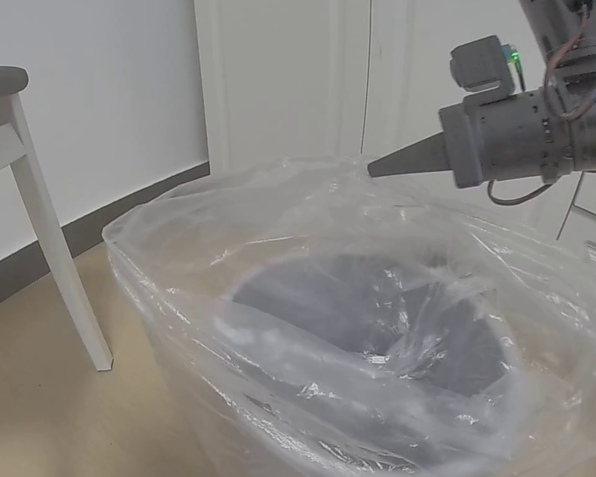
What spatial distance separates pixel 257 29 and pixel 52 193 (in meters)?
0.59

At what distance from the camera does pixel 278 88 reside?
0.71 m

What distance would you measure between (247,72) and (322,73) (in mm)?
174

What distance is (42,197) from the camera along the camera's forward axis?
307 millimetres

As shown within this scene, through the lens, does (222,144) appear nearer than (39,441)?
No

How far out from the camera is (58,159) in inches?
25.84

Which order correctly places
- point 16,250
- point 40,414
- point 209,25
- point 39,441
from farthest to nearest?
point 209,25
point 16,250
point 40,414
point 39,441

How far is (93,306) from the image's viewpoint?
22.57 inches

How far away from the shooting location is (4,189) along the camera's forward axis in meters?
0.54

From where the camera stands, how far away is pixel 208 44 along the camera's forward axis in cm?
73.0

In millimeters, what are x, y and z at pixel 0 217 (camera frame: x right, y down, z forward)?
(-634, -87, 545)

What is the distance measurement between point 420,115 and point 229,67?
16.63 inches

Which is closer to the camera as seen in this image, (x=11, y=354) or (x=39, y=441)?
(x=39, y=441)

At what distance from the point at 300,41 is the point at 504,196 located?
47.4cm

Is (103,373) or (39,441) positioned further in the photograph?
(103,373)

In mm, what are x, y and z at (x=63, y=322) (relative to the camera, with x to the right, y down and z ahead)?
(-455, 147, 521)

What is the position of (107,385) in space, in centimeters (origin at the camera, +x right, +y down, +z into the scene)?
(-28.8, 21.6, 40.8)

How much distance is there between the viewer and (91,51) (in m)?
0.67

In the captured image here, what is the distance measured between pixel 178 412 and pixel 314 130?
0.60 m

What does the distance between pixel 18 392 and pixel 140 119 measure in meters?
0.77

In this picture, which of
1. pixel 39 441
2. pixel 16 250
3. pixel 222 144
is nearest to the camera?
pixel 39 441

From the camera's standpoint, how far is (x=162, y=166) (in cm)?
97.4

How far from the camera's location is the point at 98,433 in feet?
1.09
